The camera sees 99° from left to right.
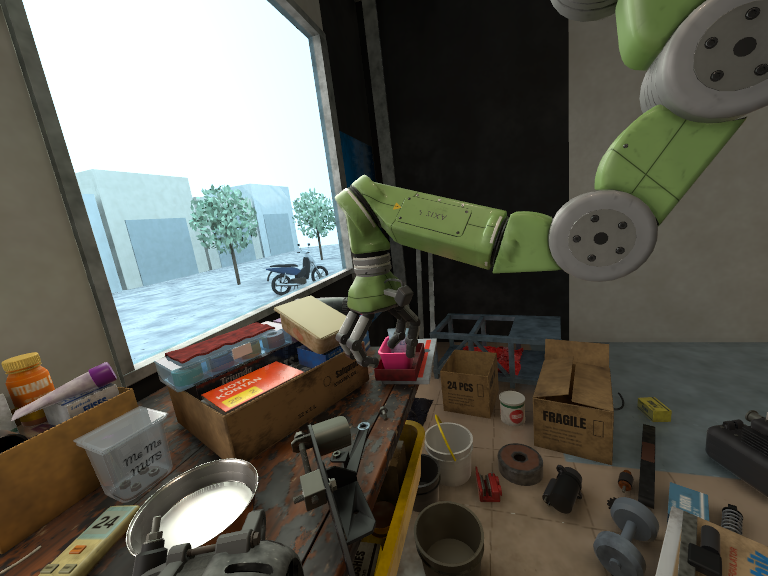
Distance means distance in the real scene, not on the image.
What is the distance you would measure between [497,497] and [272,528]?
112.8 centimetres

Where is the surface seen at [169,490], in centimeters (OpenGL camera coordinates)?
(-30.2, -28.5, -45.9)

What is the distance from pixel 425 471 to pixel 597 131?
7.725 ft

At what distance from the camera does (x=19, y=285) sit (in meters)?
0.620

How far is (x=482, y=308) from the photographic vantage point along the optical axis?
2686 millimetres

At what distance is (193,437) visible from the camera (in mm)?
633

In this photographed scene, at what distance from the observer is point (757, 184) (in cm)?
201.0

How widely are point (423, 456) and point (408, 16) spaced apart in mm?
2836

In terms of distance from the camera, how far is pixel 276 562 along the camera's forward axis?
246 mm

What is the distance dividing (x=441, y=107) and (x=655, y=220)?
97.15 inches

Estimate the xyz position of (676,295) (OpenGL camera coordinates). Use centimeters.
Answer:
(203.7, -5.2, -227.0)

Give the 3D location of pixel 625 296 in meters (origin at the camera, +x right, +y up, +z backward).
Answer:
(1.751, -0.062, -2.363)

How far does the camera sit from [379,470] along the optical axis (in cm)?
49.3

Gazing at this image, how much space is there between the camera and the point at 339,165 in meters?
1.983

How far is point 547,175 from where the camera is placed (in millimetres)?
2327

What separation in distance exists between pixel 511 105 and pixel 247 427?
8.437 ft

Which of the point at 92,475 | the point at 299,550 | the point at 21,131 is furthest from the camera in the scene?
the point at 21,131

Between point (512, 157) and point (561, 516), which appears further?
point (512, 157)

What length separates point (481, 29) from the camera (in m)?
2.236

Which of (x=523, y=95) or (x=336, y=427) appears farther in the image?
(x=523, y=95)

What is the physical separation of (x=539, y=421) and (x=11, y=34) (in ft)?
6.518

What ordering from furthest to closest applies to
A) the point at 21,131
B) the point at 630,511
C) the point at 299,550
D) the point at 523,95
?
1. the point at 523,95
2. the point at 630,511
3. the point at 21,131
4. the point at 299,550

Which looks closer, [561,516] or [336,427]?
[336,427]
